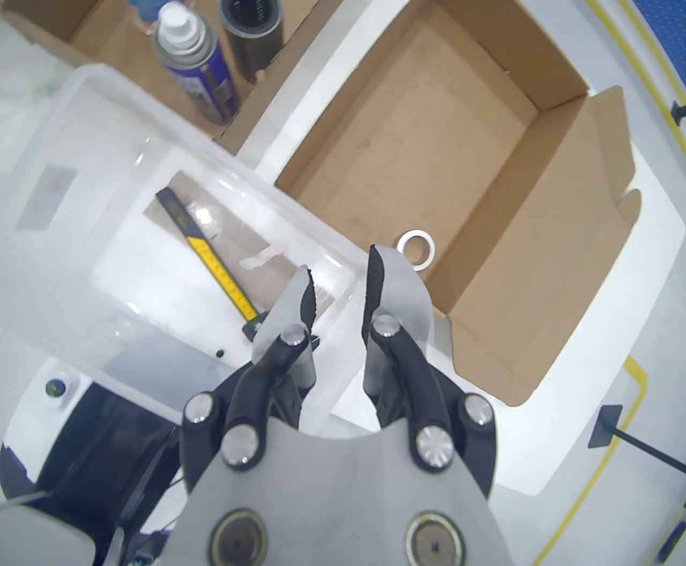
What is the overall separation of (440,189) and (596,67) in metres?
1.948

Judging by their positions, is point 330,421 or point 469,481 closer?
point 469,481

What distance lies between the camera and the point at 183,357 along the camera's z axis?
0.258m

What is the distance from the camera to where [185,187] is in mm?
257

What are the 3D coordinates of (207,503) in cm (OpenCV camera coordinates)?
(-2.7, 4.6, 4.8)

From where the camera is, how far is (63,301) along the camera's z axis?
21.4cm

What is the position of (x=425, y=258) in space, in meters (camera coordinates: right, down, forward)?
(0.102, -0.017, 0.320)

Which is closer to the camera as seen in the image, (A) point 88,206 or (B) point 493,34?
(A) point 88,206

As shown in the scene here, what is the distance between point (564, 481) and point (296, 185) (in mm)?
2502

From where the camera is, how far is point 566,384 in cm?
40.8

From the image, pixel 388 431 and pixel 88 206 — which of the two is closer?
pixel 388 431

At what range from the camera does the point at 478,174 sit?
0.322 metres

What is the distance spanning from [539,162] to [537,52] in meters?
0.128

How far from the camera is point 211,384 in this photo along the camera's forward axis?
25.2 centimetres

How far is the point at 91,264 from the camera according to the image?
0.814 ft

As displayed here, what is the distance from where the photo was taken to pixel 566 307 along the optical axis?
14.94 inches

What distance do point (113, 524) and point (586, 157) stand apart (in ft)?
3.888
